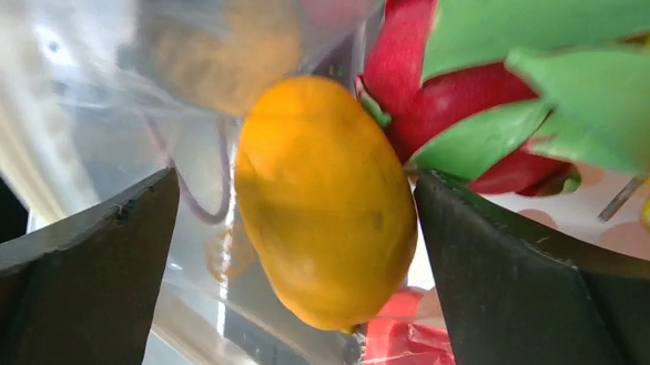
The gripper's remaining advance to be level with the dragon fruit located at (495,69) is 0.01 m.
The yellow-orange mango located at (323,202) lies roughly 0.02 m from the fingertips.
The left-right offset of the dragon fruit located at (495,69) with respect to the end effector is 0.06 m to the right.
